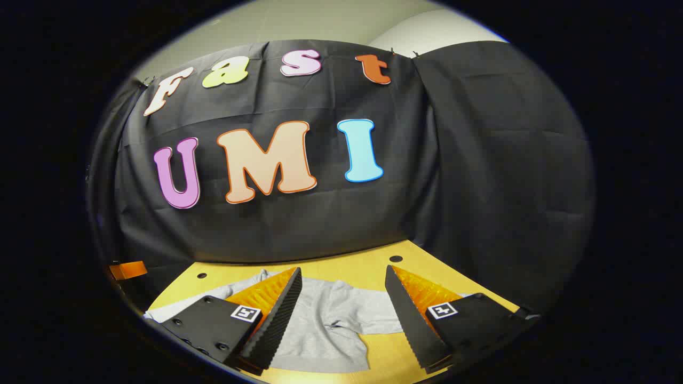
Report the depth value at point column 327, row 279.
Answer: roughly 50.4 centimetres
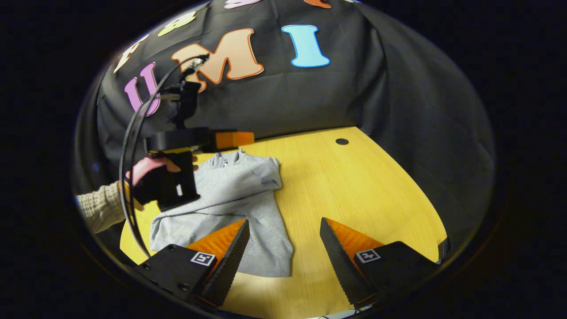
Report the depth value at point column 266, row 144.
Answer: roughly 58.1 centimetres
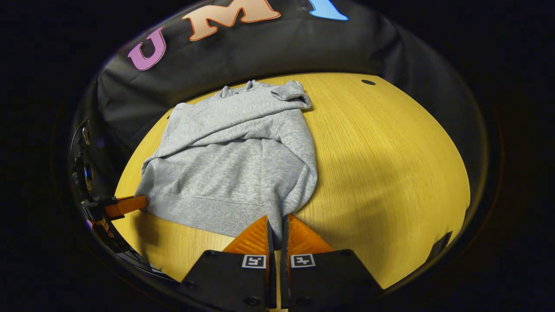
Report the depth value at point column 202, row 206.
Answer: roughly 15.8 centimetres
